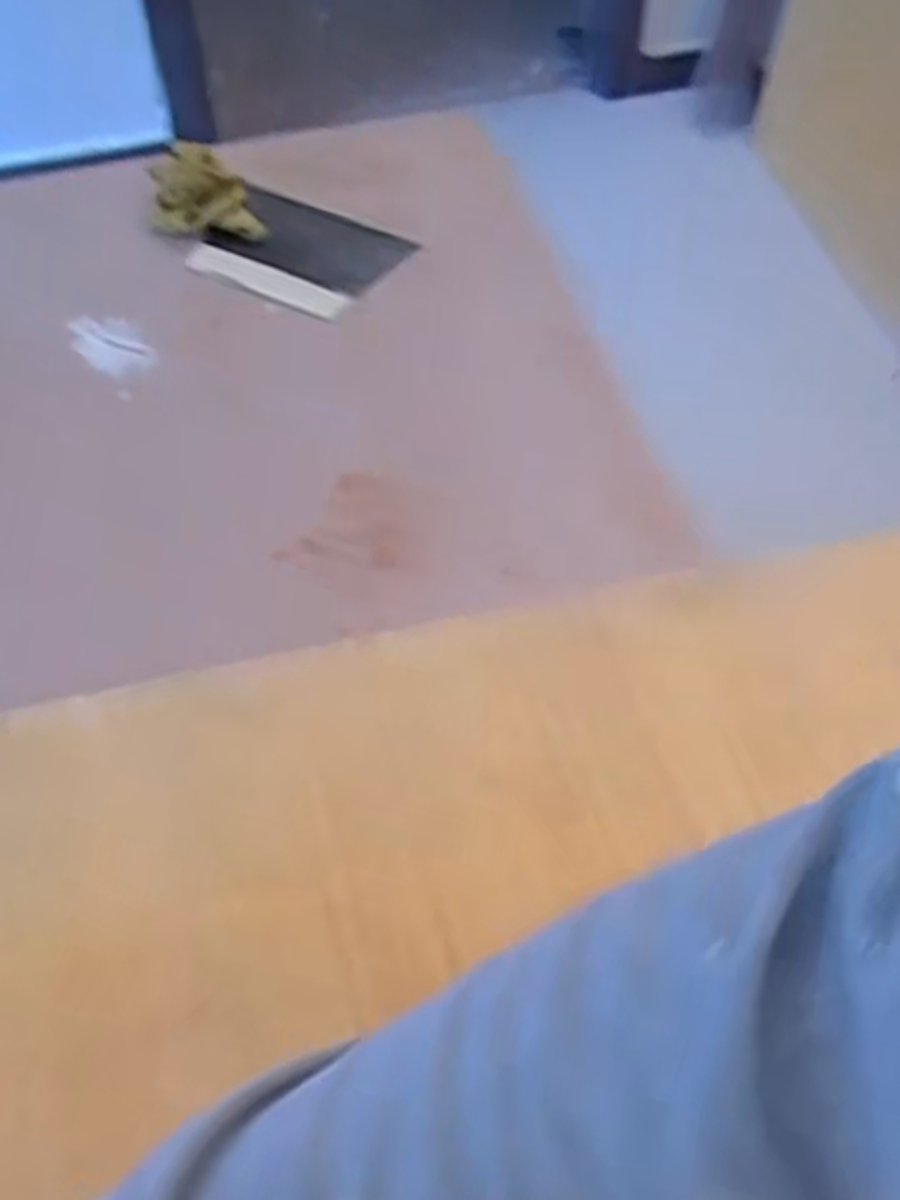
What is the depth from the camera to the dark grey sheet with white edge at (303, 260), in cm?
78.7
